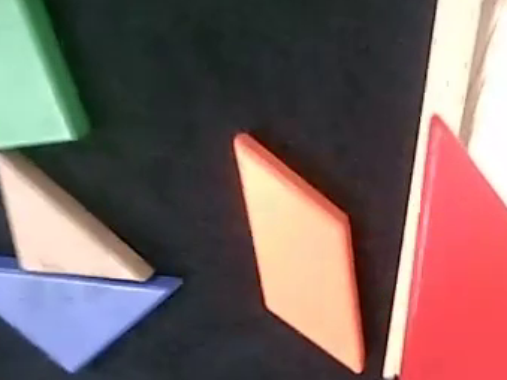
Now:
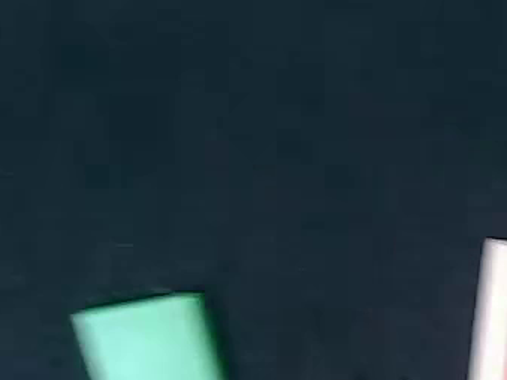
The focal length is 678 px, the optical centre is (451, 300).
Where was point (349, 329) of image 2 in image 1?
[244, 57]
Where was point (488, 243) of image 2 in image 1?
out of view
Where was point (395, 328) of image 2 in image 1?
[308, 60]
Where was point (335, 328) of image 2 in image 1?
[225, 53]
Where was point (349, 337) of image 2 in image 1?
[244, 68]
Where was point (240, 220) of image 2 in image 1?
out of view
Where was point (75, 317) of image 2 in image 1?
out of view
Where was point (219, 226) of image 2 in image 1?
out of view
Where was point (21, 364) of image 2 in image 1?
out of view
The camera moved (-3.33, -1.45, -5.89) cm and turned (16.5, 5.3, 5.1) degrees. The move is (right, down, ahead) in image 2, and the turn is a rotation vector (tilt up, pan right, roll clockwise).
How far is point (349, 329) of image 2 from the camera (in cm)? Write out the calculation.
In image 1: (244, 57)
Lens distortion: small
With the camera's turn undone = (244, 57) rotated by (-16.5, -5.3, -5.1) degrees = (175, 279)
Disparity in x = 175 - 349 = -174 px
Pixels from centre = 175 - 451 = -276 px
Depth = (focal length * move right - pixels from centre * move ahead) / disparity = (678 * (-3.33) - (-276) * (-5.89)) / (-174) = (-2257.74 - 1625.64) / (-174) = -3883.38 / (-174) = 22.3 cm
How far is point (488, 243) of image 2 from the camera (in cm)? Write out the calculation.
In image 1: out of view, so can't triangulate
Estimated depth ≈ 22.0 cm
